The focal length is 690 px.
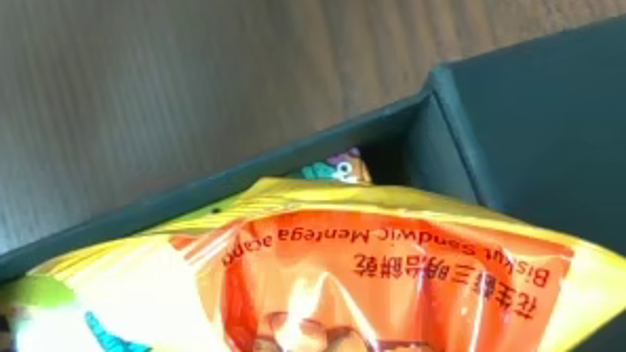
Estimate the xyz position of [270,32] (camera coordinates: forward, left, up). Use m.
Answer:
(0.261, 0.016, 0.055)

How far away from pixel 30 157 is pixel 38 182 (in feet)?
0.034

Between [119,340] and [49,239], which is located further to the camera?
[119,340]

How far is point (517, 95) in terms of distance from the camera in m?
0.181

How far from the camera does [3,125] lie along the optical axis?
0.266 metres

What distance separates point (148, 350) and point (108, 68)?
0.109 m

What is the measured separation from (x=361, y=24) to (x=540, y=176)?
108 millimetres

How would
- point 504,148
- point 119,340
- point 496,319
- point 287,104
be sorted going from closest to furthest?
1. point 496,319
2. point 504,148
3. point 119,340
4. point 287,104

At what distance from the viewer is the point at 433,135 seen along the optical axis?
188mm

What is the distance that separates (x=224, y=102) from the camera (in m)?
0.261

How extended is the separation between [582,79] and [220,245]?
0.139 metres

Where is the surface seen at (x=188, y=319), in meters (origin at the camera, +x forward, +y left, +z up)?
(0.091, 0.016, -0.018)

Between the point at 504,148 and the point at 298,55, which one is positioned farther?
the point at 298,55

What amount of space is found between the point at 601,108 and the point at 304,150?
0.086m

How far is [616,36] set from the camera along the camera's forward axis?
0.200m

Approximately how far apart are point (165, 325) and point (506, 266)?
45 millimetres

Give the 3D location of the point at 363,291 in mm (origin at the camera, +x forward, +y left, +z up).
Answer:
(86, -6, -14)

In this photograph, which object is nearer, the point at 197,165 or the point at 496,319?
the point at 496,319

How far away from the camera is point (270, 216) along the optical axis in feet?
0.295

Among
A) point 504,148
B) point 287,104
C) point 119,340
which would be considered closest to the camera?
point 504,148

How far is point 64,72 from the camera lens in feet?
0.872

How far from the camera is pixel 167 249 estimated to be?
3.69 inches

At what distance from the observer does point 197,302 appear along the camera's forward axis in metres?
0.090
